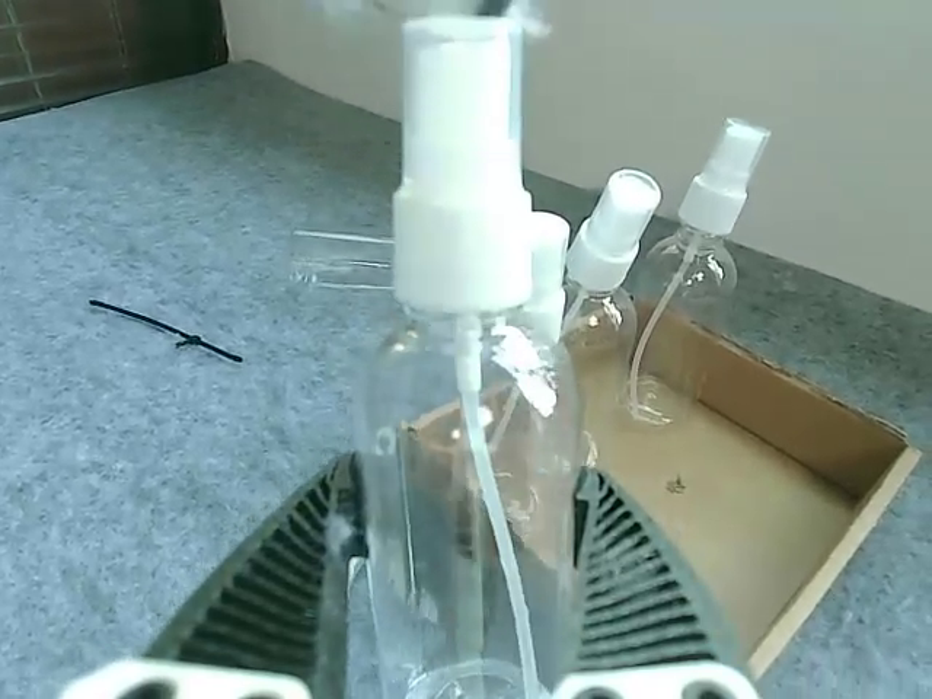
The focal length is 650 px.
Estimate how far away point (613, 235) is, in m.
0.221
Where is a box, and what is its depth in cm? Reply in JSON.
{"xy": [772, 484], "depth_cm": 30.5}
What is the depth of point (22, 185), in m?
0.483
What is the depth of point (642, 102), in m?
0.468
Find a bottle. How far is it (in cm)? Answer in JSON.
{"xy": [688, 277], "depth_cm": 28.8}
